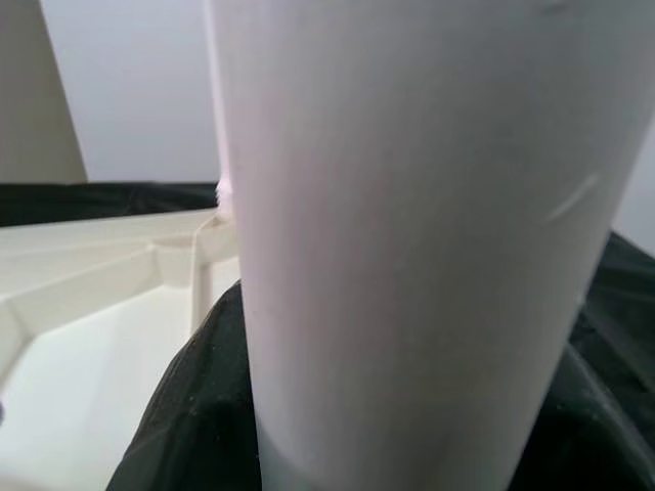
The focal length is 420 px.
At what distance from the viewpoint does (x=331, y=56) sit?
0.145ft

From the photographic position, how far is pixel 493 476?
61 mm

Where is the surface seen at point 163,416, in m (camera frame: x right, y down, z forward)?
(-0.022, 0.025, 0.057)

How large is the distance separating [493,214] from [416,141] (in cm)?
1.3

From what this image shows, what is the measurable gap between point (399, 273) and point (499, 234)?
0.044 ft

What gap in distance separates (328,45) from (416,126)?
0.013 metres

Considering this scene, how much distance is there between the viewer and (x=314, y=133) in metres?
0.048

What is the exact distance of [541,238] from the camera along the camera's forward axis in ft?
0.177

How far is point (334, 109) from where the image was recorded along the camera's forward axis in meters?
0.046

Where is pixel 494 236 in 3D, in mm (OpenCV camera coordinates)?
(21, 0, 51)

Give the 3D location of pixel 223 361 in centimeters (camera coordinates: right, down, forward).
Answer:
(-1.5, 1.9, 6.2)

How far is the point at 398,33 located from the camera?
4.2 cm

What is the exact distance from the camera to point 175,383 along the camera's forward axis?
60 mm

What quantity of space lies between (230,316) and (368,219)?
0.113 ft

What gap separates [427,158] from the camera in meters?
0.046

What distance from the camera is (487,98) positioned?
4.4 centimetres
